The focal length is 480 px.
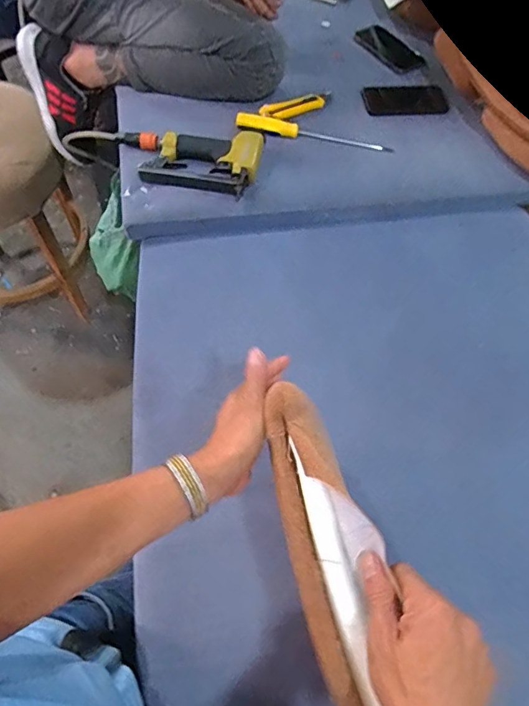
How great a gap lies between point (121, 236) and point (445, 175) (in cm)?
64.6

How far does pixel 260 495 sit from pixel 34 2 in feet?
3.046

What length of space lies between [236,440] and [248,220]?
0.489m

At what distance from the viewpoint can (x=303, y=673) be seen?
0.535 meters

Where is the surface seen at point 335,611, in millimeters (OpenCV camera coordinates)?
(56, 203, 373)

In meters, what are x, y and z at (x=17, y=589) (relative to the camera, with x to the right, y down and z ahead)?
(-0.166, 0.159, 0.320)

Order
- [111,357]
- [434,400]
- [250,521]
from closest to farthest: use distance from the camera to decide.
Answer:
[250,521]
[434,400]
[111,357]

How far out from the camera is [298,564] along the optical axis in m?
0.394

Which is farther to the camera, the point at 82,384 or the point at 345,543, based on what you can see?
the point at 82,384

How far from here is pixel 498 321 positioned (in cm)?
76.9

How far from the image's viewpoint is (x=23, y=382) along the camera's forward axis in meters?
1.509

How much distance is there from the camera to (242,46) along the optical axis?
2.711 feet

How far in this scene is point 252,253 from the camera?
2.586 feet

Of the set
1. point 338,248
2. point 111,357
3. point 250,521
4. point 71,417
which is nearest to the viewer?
point 250,521

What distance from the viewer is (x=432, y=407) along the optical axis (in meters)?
0.716

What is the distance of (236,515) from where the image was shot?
60.2cm

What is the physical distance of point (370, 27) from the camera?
105.6cm

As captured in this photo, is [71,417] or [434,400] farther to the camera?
[71,417]

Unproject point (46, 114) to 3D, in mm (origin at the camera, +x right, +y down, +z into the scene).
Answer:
(-462, -504, 1007)

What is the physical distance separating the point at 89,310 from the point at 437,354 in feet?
4.064

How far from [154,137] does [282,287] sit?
0.350m

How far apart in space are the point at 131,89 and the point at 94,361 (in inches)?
35.15

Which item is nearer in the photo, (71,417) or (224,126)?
(224,126)
